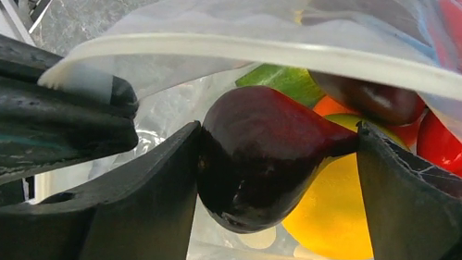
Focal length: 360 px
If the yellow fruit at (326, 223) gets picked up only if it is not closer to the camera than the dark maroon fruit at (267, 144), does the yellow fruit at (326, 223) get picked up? Yes.
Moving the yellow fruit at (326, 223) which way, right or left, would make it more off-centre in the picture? Right.
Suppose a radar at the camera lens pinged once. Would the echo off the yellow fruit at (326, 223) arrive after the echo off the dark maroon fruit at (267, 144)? Yes.
